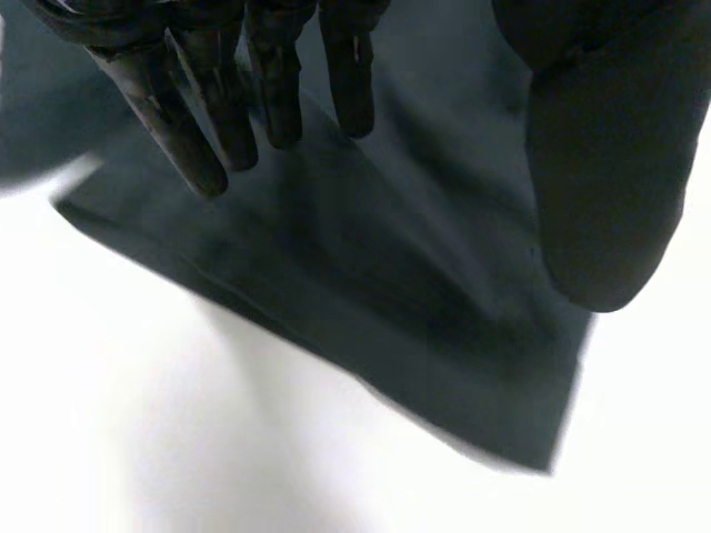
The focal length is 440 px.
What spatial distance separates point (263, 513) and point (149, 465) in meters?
0.049

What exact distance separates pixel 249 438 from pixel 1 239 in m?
0.157

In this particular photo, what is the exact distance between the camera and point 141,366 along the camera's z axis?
7.31 inches

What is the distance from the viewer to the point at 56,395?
0.588ft

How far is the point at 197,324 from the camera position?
19.4 cm

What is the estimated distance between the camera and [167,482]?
16.6 cm

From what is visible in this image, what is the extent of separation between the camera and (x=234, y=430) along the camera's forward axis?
17.5 cm

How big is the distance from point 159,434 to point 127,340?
0.146ft

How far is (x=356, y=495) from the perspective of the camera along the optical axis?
0.544 ft

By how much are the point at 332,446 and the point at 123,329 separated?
10.5 centimetres

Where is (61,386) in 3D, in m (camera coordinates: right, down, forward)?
(-0.123, 0.049, 0.181)

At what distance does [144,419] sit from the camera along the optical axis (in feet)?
0.578

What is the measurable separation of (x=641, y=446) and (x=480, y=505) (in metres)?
0.073

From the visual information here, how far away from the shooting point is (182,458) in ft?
0.559

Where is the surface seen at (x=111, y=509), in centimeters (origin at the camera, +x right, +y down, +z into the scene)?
(-9.2, 9.0, 16.2)

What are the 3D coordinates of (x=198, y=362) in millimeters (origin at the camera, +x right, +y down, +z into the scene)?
(-68, 40, 187)

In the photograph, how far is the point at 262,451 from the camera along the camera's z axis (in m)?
0.172

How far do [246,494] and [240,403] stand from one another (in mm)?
34
